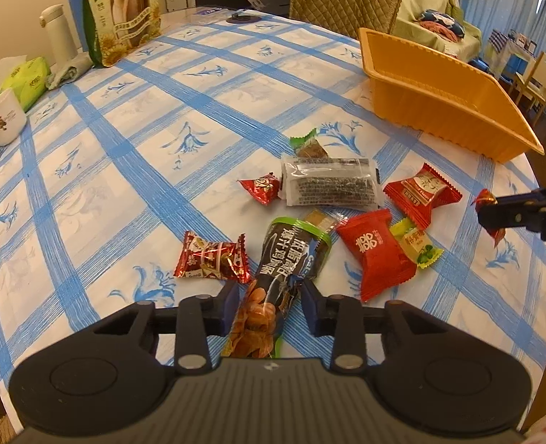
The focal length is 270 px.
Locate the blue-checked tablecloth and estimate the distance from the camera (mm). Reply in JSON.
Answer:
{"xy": [134, 172], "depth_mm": 239}

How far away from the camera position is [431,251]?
0.628 feet

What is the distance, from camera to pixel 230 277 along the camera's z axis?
0.585ft

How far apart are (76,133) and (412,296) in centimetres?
42.7

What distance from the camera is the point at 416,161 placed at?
10.01 inches

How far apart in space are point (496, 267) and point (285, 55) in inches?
16.51

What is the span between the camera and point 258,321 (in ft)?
0.479

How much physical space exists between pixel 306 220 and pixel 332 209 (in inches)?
1.27

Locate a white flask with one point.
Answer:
(61,32)

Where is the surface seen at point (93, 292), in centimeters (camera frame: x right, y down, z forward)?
(-14.2, 5.6, 17.3)

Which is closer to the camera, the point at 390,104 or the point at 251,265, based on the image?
the point at 251,265

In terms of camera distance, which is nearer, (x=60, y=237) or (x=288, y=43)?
(x=60, y=237)

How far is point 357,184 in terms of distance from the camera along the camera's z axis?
8.14 inches

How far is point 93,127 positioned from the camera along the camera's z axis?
284 mm

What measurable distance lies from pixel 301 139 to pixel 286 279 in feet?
0.420

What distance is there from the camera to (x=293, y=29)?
0.467 metres

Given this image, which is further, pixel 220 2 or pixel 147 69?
pixel 220 2

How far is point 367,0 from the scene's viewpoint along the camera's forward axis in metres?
0.635

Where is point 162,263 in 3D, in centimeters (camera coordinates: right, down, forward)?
(-8.3, 3.2, 18.9)
